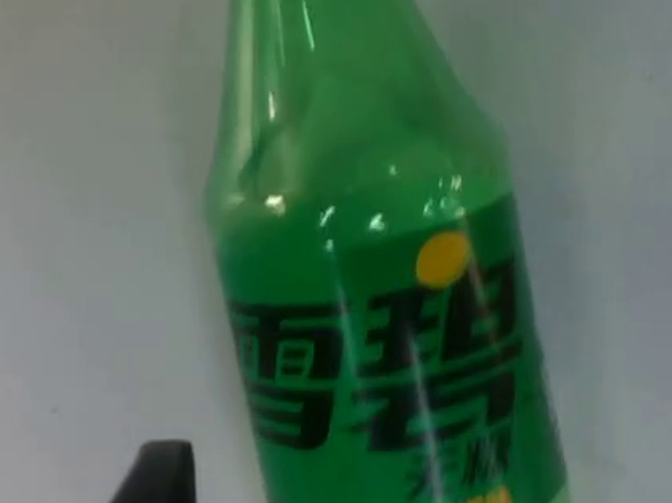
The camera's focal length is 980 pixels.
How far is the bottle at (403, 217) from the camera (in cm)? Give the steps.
Physical size ≈ 5.9 cm
Endpoints: (215, 253), (512, 197)
Size in pixels = √((512 - 215)² + (253 - 197)²) = 302 px
Distance = focal length · physical size / size in pixels = 980 · 5.9 / 302 = 19.1 cm
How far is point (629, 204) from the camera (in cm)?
23.5
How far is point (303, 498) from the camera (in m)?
0.194
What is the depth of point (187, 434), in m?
0.242
